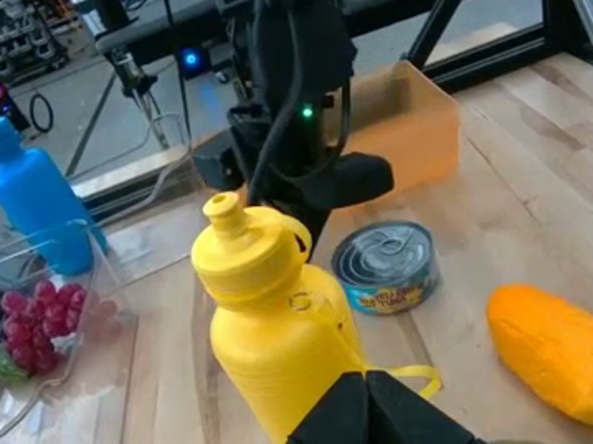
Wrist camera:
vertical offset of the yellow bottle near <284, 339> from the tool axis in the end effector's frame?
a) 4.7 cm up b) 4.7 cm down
b
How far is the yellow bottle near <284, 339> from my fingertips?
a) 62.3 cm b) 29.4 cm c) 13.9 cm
c
